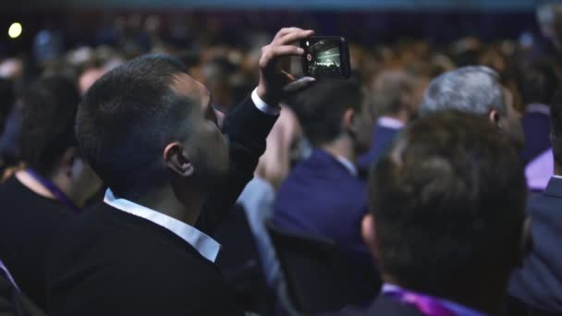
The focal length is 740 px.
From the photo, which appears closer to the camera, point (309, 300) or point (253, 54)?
point (309, 300)

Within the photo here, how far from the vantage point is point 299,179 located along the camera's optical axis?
125 inches

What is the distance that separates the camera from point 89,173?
2.72 metres

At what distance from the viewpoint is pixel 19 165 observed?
2.83m

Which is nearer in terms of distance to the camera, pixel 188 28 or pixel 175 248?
pixel 175 248

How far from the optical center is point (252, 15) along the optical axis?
16.4m

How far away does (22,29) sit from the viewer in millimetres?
1986

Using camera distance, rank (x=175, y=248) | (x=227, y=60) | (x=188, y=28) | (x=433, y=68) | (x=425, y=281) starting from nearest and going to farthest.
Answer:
(x=425, y=281) → (x=175, y=248) → (x=433, y=68) → (x=227, y=60) → (x=188, y=28)

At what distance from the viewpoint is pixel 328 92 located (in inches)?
136

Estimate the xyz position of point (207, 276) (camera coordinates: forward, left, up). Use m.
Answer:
(1.54, 0.15, -0.25)

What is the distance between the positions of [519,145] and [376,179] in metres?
1.69

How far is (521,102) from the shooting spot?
3717 mm

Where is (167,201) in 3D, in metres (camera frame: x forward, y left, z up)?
(1.72, 0.26, -0.10)

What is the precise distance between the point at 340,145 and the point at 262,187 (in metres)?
0.50

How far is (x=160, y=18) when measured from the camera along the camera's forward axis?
16.4 metres

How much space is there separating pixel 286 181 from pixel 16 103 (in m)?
2.24

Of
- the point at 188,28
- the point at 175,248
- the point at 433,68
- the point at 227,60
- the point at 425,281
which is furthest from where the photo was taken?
the point at 188,28

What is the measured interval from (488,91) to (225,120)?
116 cm

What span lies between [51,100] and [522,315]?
5.66 ft

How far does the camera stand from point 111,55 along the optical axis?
7211 mm

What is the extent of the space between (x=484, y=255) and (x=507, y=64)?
175 inches

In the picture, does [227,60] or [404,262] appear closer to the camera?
[404,262]

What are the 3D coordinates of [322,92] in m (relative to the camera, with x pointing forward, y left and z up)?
(3.44, -0.19, 0.30)
